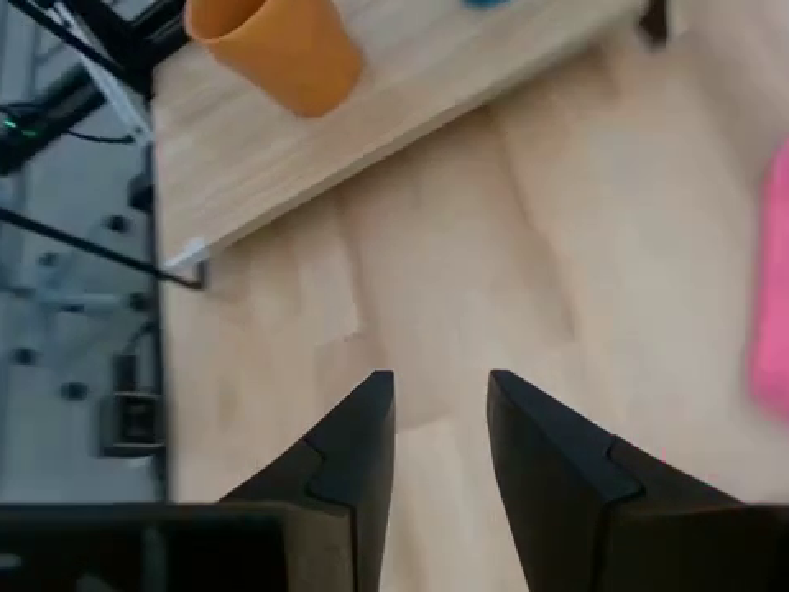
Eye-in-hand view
What side-to-side motion aligns the claw with the orange mug at pixel (276, 40)? -> 85 mm left
The orange mug at pixel (276, 40): how far in front of the fingers, along the direction the hand points? -> ~263 mm
Along the gripper frame's vertical axis, how far is the orange mug at pixel (276, 40) from where the gripper points? -> 91 mm up
